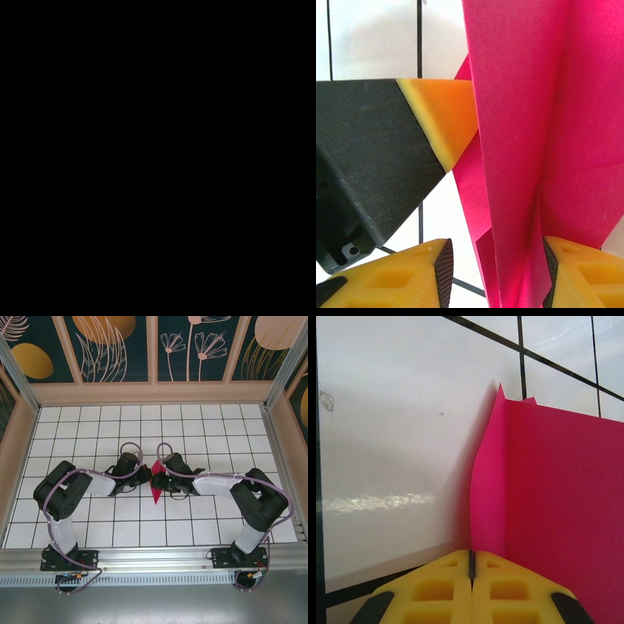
Where's the paper seen at (561, 116) relative to the claw, left or right?
Answer: Right.
